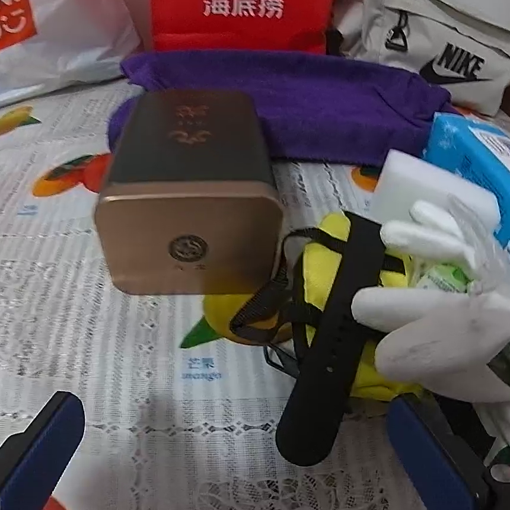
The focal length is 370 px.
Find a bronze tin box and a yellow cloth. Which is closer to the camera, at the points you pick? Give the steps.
Bronze tin box: pixel (182, 200), depth ≈ 14.2 cm
Yellow cloth: pixel (336, 265), depth ≈ 16.9 cm
Depths: 14.2 < 16.9
Closer to the camera: bronze tin box
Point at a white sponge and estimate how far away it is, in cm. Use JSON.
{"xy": [431, 188], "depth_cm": 18.6}
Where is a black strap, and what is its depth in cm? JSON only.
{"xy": [331, 347], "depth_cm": 13.7}
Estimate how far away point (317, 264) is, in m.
0.17
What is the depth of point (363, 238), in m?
0.18
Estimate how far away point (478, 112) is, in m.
0.45
